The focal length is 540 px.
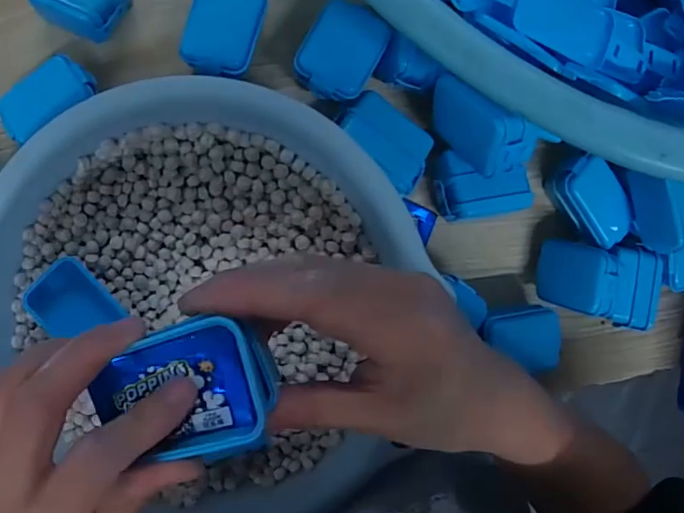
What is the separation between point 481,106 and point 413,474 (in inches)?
7.78

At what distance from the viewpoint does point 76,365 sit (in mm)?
147

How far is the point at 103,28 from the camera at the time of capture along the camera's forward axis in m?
0.29

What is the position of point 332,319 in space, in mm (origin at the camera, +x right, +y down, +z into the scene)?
(-3, 19, 162)

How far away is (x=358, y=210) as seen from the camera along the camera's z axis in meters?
0.29

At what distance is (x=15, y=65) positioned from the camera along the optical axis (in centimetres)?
30.7

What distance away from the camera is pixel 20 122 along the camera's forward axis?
0.27m

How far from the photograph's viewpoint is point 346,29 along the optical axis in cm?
29.3

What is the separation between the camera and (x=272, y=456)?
0.31 m

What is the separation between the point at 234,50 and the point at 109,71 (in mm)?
95

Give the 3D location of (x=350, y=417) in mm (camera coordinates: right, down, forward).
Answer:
(4, 56, 186)

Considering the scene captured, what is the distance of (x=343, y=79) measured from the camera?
302 millimetres

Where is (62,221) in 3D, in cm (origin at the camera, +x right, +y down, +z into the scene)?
(-16.1, -2.5, 28.3)

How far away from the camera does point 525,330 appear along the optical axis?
0.33 metres
